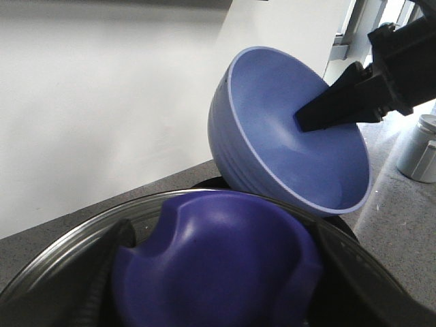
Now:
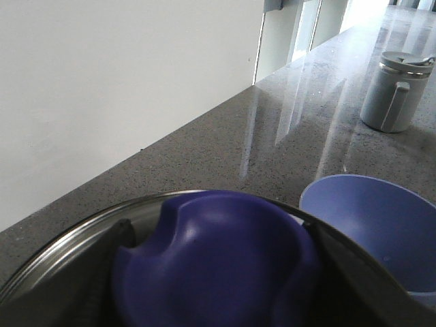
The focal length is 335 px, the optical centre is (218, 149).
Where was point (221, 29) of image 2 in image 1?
hidden
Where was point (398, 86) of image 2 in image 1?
[429, 143]
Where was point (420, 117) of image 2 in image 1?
out of view
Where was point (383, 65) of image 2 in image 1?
[420, 125]
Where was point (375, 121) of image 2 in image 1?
[408, 170]
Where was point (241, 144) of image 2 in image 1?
hidden
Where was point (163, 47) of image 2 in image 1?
hidden
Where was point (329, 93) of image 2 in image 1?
[373, 141]
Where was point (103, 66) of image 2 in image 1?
[207, 95]
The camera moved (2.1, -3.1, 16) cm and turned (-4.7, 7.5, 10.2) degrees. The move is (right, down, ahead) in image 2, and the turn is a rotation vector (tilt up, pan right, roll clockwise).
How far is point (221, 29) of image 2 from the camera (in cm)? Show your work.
Match in image 1: hidden, so can't triangulate
Estimated depth ≈ 56.0 cm
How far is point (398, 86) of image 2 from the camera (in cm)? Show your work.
Match in image 1: (429, 143)
Lens distortion: small
Corrected for the turn = (429, 143) rotated by (4.7, -7.5, -10.2) degrees = (367, 85)
Shift in x = 367 - 398 = -31 px
Pixels from centre = 367 - 218 = 149 px
Depth = (focal length * move right - pixels from centre * move ahead) / shift = (335 * 2.1 - 149 * 16) / (-31) = (703.5 - 2384) / (-31) = -1680.5 / (-31) = 54.2 cm
